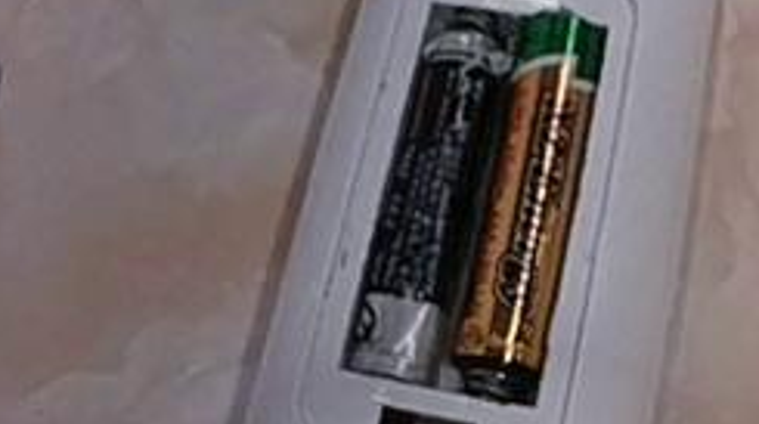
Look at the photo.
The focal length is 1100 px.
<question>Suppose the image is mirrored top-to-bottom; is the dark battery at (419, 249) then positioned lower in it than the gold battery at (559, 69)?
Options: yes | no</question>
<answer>no</answer>
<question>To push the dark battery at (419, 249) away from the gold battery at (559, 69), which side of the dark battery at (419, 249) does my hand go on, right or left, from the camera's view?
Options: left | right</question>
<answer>right</answer>
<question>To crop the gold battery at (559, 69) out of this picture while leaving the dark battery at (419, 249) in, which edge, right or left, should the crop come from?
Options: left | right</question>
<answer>right</answer>
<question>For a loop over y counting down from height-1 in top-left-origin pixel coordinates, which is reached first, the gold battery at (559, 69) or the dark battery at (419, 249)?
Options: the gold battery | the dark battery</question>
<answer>the dark battery</answer>
